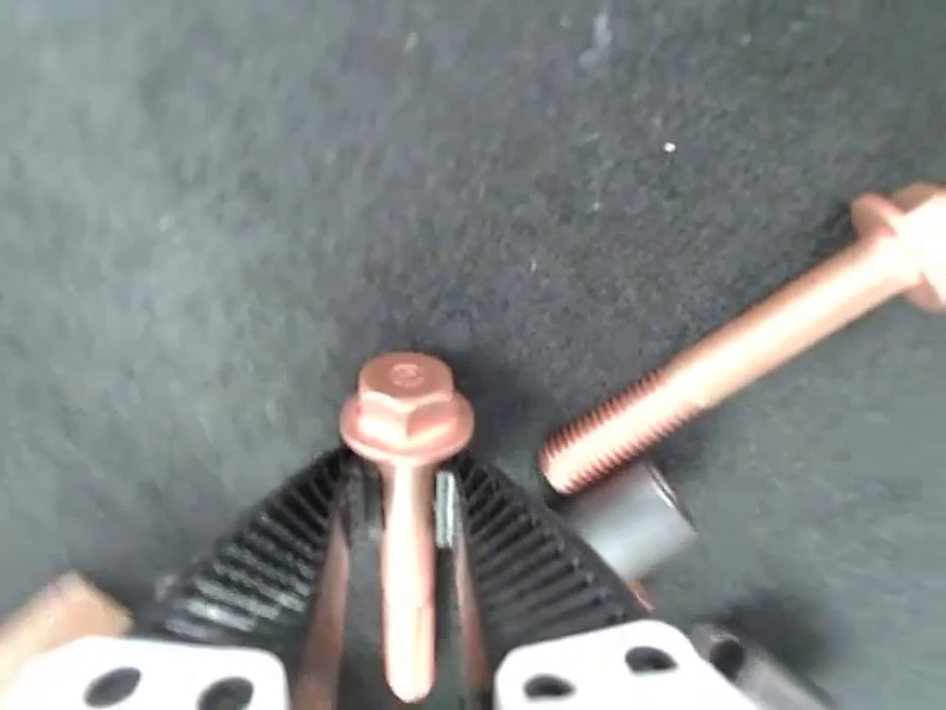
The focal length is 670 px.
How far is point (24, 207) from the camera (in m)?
0.118
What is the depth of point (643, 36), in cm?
11.0
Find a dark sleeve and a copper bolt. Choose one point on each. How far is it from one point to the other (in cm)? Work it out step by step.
Dark sleeve: pixel (628, 518), depth ~ 13.9 cm
Copper bolt: pixel (407, 422), depth ~ 11.2 cm
Offset across the image ~ 4.9 cm
Depth offset = 13.9 - 11.2 = 2.7 cm
Straight-line distance = sqrt(offset across the image**2 + depth offset**2) = sqrt(4.9**2 + 2.7**2) = 5.6 cm
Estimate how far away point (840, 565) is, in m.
0.160
